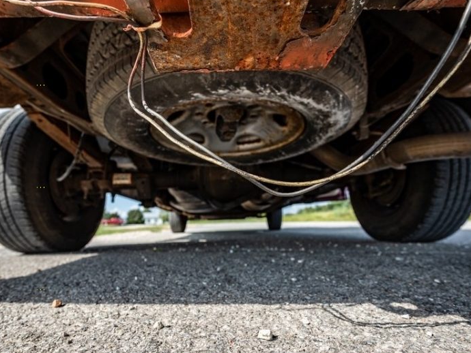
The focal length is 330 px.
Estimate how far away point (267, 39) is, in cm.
54.1
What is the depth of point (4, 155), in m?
1.395
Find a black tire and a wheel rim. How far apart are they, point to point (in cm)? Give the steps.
Black tire: at (201, 85), depth ≈ 76.7 cm
Wheel rim: at (235, 125), depth ≈ 97.6 cm
Difference across the image ≈ 9.7 cm
Depth difference = 97.6 - 76.7 = 20.9 cm
Total distance = √(difference across the image² + depth difference²) = √(9.7² + 20.9²) = 23.0 cm
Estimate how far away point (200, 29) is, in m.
0.524
